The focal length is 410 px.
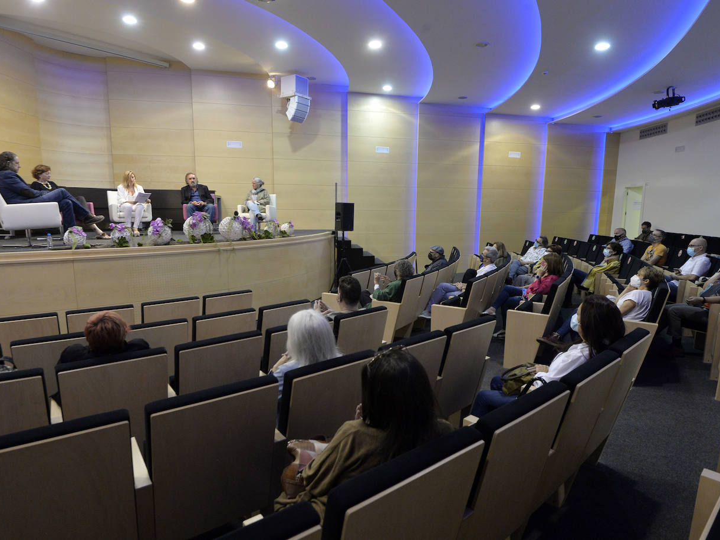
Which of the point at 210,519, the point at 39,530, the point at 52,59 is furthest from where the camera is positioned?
the point at 52,59

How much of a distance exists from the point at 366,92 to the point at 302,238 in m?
4.67

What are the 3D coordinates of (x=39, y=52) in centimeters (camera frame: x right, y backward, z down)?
(-603, -767, -410)

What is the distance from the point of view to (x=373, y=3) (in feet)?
18.3

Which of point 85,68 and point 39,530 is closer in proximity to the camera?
point 39,530

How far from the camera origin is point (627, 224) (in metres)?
10.8

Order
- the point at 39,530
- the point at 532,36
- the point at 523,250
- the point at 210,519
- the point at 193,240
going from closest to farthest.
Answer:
the point at 39,530 → the point at 210,519 → the point at 193,240 → the point at 532,36 → the point at 523,250

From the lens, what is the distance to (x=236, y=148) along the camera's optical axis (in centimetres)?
900

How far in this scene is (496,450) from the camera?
1.18 metres

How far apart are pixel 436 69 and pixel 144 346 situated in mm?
7155

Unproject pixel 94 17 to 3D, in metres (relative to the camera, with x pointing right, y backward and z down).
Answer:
(-4.16, -6.40, -3.95)

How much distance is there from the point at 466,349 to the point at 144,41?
8015mm

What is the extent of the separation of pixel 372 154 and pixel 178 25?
4.63m

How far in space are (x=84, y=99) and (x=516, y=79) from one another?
8.65 m

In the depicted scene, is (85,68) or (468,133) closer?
(85,68)

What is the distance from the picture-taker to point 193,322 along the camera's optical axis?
2831 millimetres

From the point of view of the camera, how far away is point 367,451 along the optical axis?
116cm

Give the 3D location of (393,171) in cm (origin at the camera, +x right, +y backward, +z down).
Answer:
(79, -996, -237)

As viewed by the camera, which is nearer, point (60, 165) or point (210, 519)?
point (210, 519)

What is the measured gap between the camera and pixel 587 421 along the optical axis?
5.83 ft

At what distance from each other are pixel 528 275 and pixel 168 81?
8.05 m

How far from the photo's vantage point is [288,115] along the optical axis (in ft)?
29.2

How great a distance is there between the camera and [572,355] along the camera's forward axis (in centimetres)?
218
